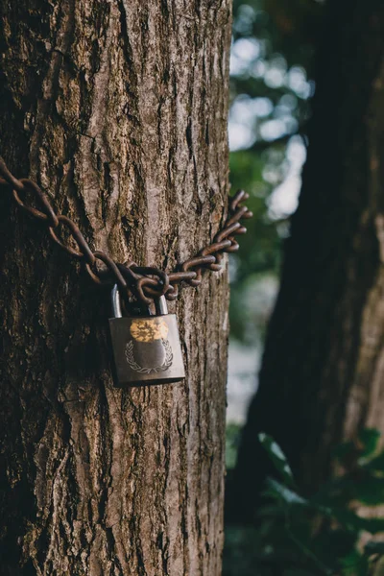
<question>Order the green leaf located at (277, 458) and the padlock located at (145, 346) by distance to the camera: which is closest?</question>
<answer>the padlock</answer>
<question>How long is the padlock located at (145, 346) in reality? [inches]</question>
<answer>around 3.2 inches</answer>
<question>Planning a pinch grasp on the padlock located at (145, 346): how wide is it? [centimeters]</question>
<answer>around 5.2 centimeters</answer>
